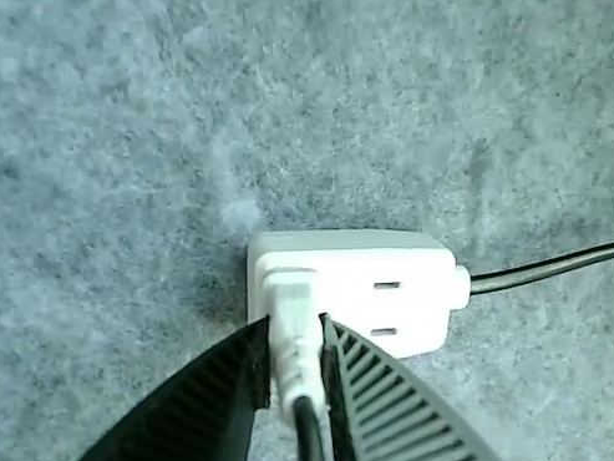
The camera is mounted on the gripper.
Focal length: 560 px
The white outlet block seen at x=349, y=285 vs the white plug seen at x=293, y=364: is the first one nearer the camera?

no

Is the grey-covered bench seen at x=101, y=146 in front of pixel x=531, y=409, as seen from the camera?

yes

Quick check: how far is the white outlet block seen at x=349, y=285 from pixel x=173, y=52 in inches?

3

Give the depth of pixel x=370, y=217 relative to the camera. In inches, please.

7

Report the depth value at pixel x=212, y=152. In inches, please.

6

